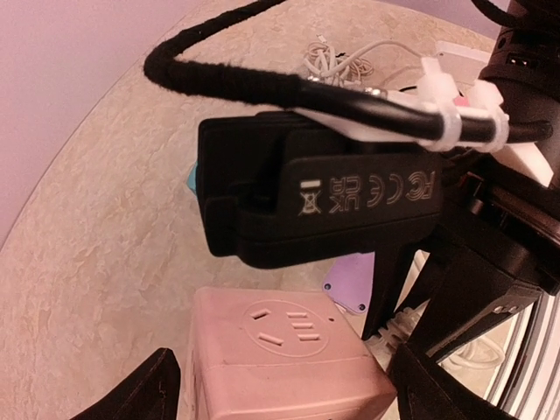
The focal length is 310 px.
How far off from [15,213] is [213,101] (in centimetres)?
40.0

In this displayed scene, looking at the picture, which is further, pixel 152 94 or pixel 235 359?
pixel 152 94

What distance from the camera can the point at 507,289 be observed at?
0.225ft

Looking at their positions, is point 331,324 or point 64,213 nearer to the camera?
point 331,324

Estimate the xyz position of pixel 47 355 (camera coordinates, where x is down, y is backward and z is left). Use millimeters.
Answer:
(196, -302, 315)

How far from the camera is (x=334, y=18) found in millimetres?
480

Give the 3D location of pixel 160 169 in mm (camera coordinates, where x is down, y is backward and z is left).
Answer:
(-55, -390, 160)

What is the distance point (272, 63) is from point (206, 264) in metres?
0.32

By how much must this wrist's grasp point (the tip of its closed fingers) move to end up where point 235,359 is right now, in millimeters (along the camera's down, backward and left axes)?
(-8, 13, 14)

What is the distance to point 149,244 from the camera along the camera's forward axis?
0.35 metres

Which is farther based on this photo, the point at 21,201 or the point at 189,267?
the point at 21,201

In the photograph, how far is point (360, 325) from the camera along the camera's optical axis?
10.81 inches

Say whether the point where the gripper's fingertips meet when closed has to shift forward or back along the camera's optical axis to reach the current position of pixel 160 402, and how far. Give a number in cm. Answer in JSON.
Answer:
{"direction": "back", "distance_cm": 1.9}

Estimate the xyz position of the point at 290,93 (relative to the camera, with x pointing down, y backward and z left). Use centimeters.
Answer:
(-1.8, -4.5, -0.2)

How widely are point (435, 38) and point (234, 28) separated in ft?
1.19

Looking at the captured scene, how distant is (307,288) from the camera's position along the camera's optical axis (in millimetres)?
303

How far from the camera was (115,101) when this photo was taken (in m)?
0.47

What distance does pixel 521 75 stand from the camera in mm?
76

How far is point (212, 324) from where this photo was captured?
0.09 metres

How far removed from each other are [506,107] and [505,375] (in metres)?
0.30

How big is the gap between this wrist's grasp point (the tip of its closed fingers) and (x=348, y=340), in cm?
2.4

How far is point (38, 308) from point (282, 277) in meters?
0.36

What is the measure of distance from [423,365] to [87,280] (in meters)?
0.39

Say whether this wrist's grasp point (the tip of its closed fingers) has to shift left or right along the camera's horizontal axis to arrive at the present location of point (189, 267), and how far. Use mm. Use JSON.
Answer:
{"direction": "left", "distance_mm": 102}

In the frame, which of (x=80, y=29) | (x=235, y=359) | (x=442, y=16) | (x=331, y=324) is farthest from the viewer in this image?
(x=442, y=16)

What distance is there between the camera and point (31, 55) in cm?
32.2

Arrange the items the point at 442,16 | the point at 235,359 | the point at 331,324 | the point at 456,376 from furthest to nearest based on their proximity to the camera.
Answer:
1. the point at 442,16
2. the point at 456,376
3. the point at 331,324
4. the point at 235,359
